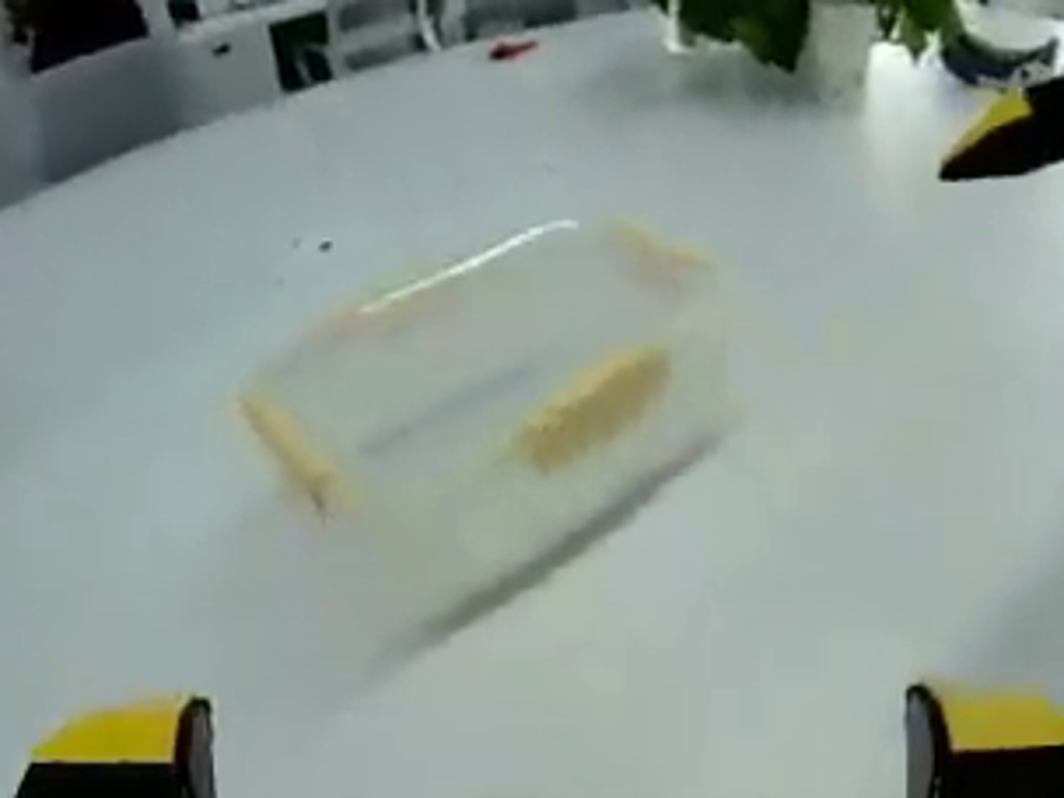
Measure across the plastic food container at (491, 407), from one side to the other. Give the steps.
True span ~ 13.3 cm
Opposite edges: (434, 274), (599, 530)
Span in pixels = sqrt((599 - 434)**2 + (530 - 274)**2) = 305 px
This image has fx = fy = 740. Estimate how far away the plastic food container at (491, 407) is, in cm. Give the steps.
Depth = focal length * true span / span in pixels = 740 * 13.3 / 305 = 32.3 cm
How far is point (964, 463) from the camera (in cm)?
28.8
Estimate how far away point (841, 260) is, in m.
0.446
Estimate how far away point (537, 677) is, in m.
0.230
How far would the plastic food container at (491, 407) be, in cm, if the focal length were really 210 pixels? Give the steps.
Depth = focal length * true span / span in pixels = 210 * 13.3 / 305 = 9.2 cm
